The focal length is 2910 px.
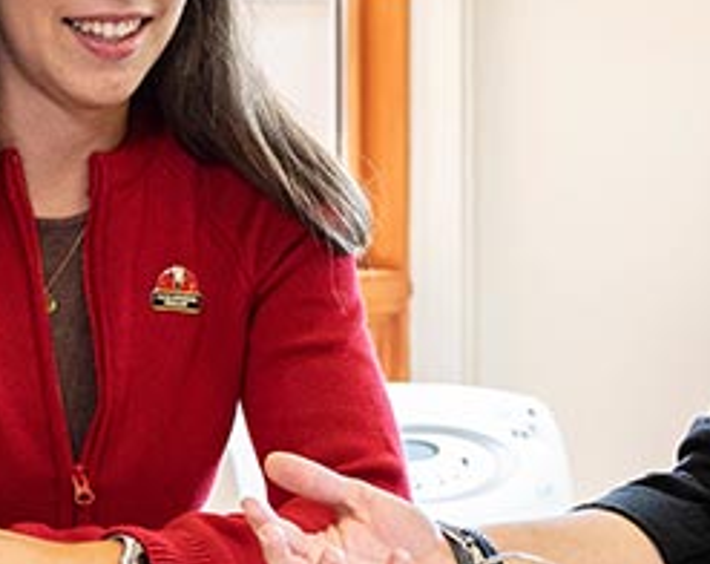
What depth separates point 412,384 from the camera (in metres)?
4.82

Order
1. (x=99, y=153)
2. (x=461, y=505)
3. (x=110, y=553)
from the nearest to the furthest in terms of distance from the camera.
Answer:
(x=110, y=553) → (x=99, y=153) → (x=461, y=505)

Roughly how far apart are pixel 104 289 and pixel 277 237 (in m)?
0.16

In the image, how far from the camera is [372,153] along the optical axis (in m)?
5.05

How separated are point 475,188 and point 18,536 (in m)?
2.95

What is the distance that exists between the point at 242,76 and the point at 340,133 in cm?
247

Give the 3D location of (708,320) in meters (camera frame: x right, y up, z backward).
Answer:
(0.58, -0.06, -4.79)

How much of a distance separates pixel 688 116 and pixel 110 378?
2.52 m

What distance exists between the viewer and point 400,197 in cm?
502

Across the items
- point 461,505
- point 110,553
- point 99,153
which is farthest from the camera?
point 461,505

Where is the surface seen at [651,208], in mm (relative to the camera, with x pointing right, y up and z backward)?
(495, 122, -4846)

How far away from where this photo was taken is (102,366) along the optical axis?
7.95 feet

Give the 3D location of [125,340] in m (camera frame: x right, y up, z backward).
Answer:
(-0.19, -0.05, -2.43)

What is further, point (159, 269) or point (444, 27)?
point (444, 27)

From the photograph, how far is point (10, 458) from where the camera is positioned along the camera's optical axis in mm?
2368

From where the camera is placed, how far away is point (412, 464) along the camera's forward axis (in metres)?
4.39

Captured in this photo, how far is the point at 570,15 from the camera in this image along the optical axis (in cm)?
490

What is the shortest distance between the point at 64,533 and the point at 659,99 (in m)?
2.79

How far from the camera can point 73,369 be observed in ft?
8.02

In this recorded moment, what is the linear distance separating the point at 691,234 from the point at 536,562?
9.30ft

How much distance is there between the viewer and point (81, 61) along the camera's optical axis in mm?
2460

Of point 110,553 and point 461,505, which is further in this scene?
point 461,505

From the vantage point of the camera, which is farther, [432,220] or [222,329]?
[432,220]
